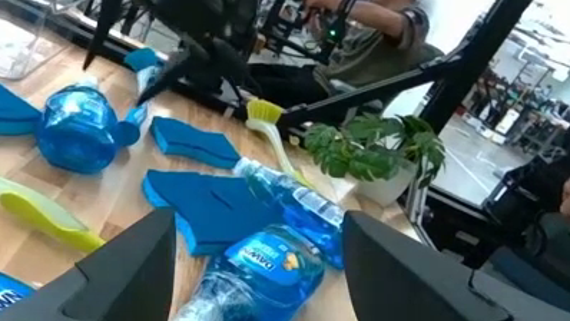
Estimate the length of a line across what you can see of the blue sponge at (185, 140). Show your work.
Actual span ≈ 11.6 cm
Edges: (152, 132), (238, 154)
Span in the image = √((238 - 152)² + (154 - 132)²) = 89 px
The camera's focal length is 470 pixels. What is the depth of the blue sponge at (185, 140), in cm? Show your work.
Depth = focal length · actual span / span in the image = 470 · 11.6 / 89 = 61.3 cm
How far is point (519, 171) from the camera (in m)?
0.847
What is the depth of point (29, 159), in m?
0.411
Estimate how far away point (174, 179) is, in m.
0.463
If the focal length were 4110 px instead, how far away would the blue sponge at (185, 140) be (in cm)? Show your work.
Depth = focal length · actual span / span in the image = 4110 · 11.6 / 89 = 535.7 cm
